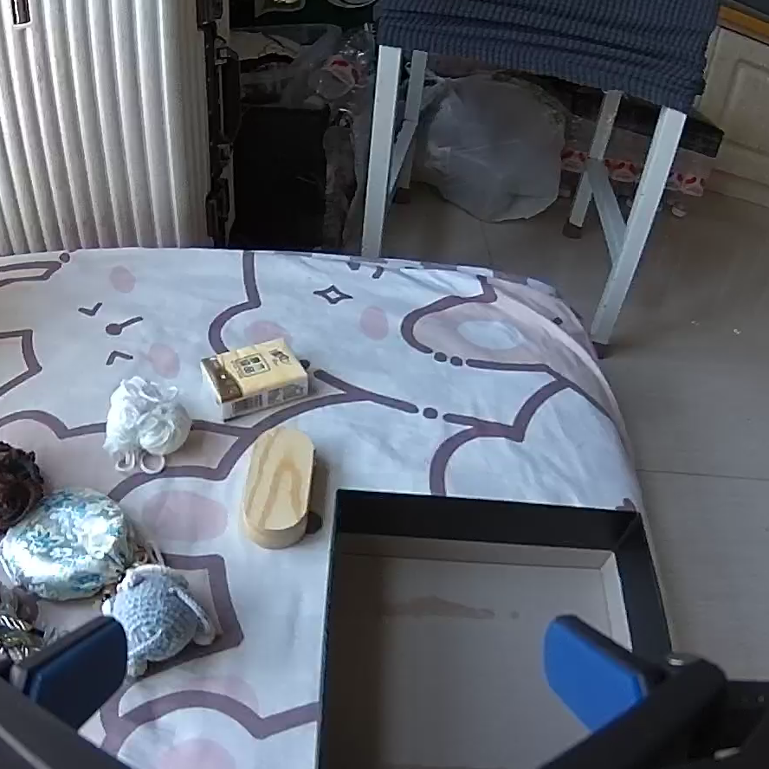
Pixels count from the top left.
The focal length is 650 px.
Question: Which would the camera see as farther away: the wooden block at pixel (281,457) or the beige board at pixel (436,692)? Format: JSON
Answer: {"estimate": "wooden block"}

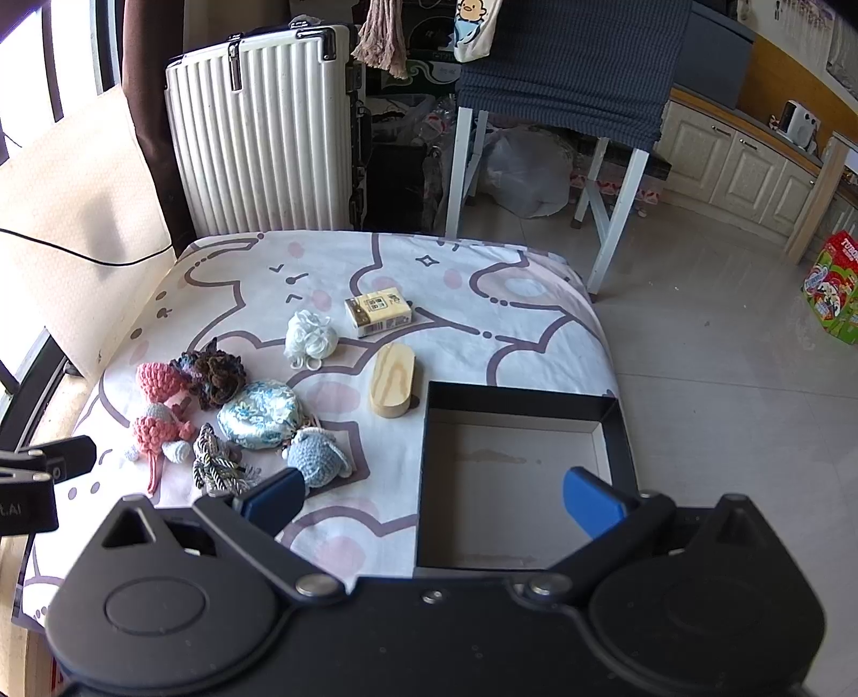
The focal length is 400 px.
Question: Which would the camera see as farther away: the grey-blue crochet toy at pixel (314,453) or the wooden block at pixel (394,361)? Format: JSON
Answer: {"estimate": "wooden block"}

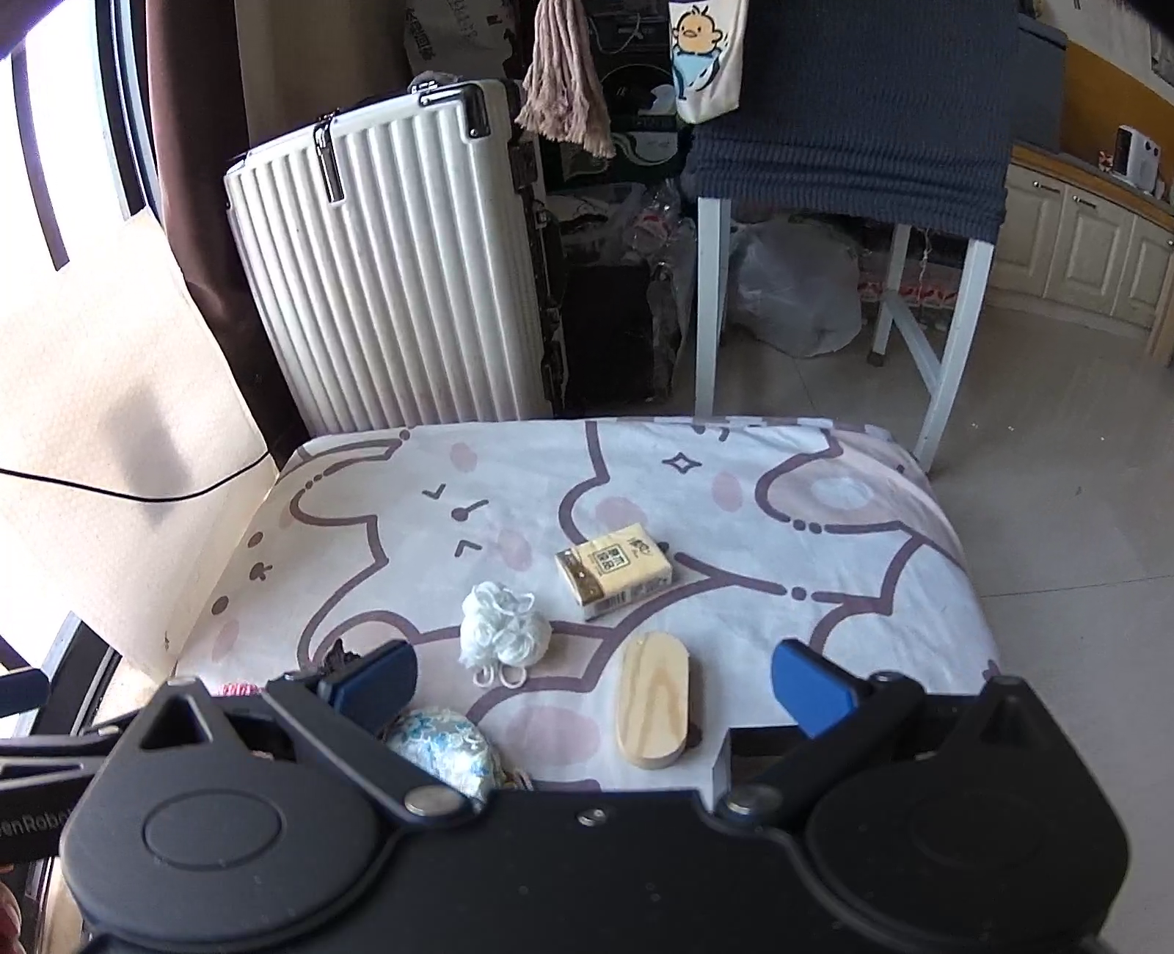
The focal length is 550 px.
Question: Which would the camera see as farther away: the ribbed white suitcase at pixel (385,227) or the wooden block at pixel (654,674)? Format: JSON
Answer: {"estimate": "ribbed white suitcase"}

